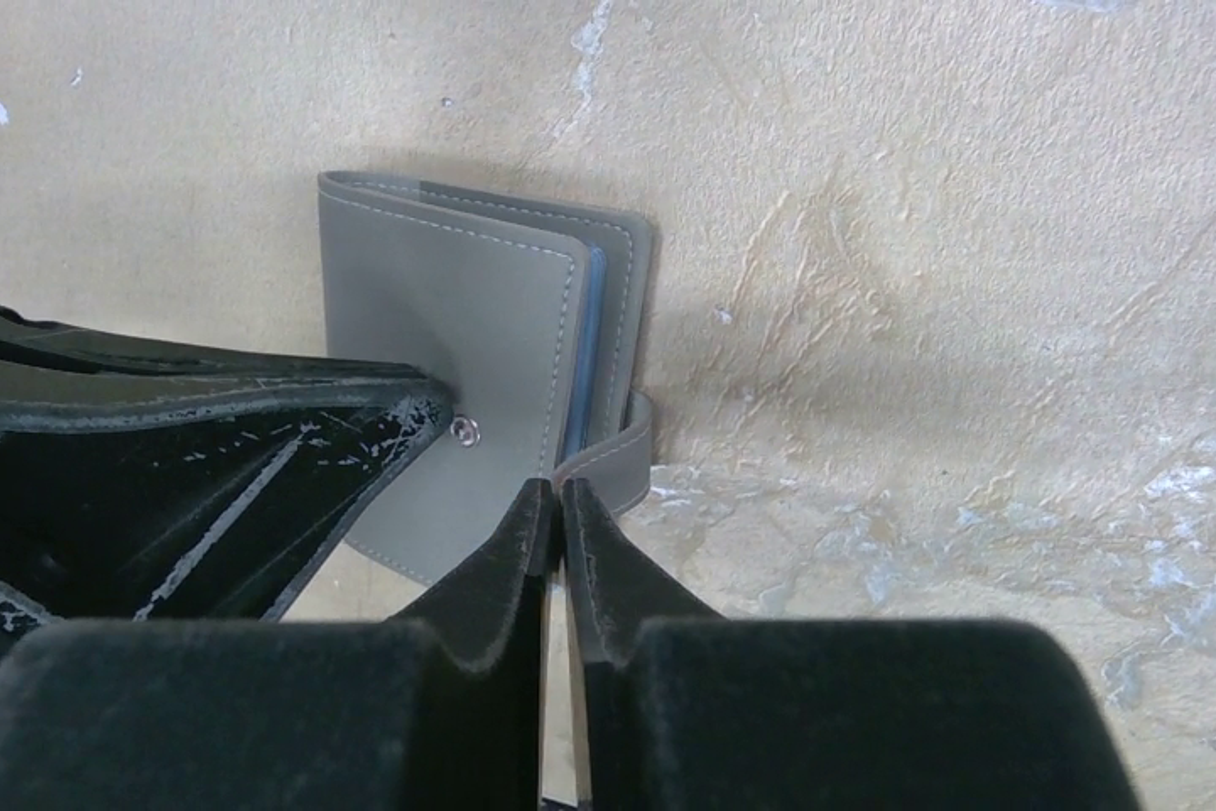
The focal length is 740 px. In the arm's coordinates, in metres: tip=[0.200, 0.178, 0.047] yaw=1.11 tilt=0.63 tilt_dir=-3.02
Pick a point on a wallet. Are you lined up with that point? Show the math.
Wallet: at (483, 286)
Where the gripper would land if lowered vertically: (605, 436)
Error right in the image ≈ -0.026 m
Error up in the image ≈ 0.036 m
Image right, in the arm's axes = (cos(yaw), sin(yaw)) = (cos(1.11), sin(1.11)) = (0.445, 0.896)
Image up, in the arm's axes = (-sin(yaw), cos(yaw)) = (-0.896, 0.445)
Move = error right * image right + error up * image up = -0.026 * (0.445, 0.896) + 0.036 * (-0.896, 0.445) = (-0.044, -0.007) m
Target = tip + move = (0.200, 0.178) + (-0.044, -0.007) = (0.156, 0.171) m
Distance to move = sqrt((-0.044)^2 + (-0.007)^2) = 0.045 m
Lined up (within 0.02 m)? 0.045 >= 0.02, so no
